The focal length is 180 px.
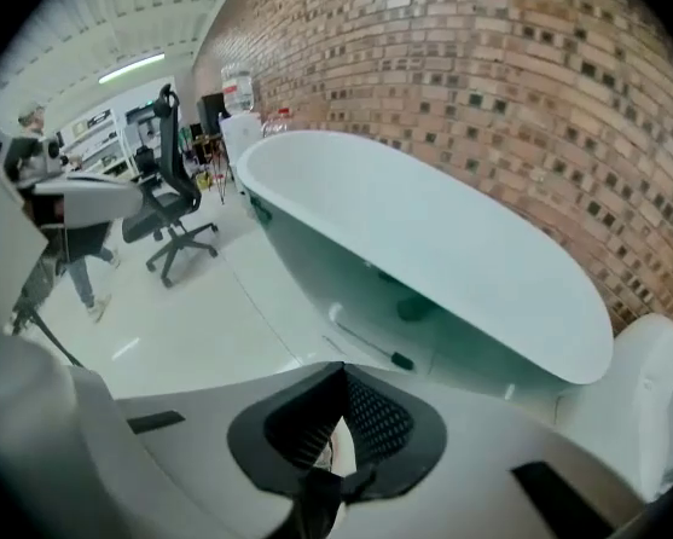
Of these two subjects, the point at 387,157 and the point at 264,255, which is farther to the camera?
the point at 264,255

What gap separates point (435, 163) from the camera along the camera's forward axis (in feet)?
2.25

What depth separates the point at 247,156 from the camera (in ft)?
1.73

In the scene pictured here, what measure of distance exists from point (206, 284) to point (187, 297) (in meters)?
0.15

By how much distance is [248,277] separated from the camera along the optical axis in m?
1.07

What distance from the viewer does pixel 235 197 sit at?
2033 millimetres

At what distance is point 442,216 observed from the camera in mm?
676

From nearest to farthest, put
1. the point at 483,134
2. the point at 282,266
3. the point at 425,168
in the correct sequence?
1. the point at 483,134
2. the point at 425,168
3. the point at 282,266

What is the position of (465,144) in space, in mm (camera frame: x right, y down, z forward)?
(509, -504, 546)

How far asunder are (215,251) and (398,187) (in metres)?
1.31

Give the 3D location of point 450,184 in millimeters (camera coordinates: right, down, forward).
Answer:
(469, -358, 641)

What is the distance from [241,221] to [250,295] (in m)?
0.93

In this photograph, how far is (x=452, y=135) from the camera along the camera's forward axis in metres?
0.56

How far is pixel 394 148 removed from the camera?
0.78 m

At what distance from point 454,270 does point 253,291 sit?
1.03 meters

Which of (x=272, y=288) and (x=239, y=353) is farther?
(x=272, y=288)

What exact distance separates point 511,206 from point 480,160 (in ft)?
0.73

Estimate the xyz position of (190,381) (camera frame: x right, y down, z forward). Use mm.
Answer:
(-685, 513, 640)

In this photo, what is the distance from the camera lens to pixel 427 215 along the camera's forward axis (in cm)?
71.3

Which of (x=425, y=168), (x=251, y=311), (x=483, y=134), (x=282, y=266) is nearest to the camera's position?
(x=483, y=134)

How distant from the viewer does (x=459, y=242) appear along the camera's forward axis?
2.148 feet

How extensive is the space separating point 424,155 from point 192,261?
1.68 meters

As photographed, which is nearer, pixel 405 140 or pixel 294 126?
pixel 405 140
